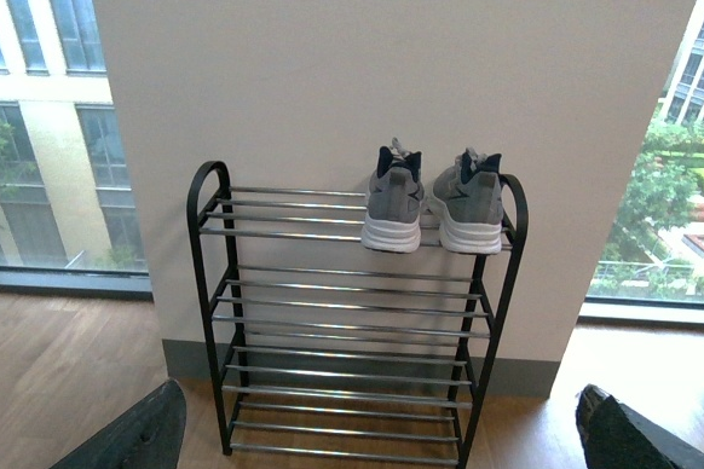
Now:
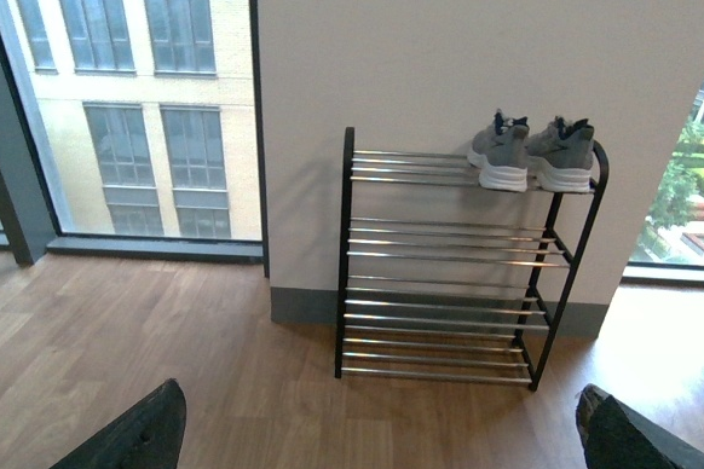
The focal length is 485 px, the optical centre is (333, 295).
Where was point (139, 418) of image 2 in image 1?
on the gripper
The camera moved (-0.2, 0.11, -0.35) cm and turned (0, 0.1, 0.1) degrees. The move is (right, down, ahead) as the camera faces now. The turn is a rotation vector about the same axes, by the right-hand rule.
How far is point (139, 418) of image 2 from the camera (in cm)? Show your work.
Same point in image 1: it moves with the camera, so can't triangulate
Estimated depth ≈ 8.4 cm
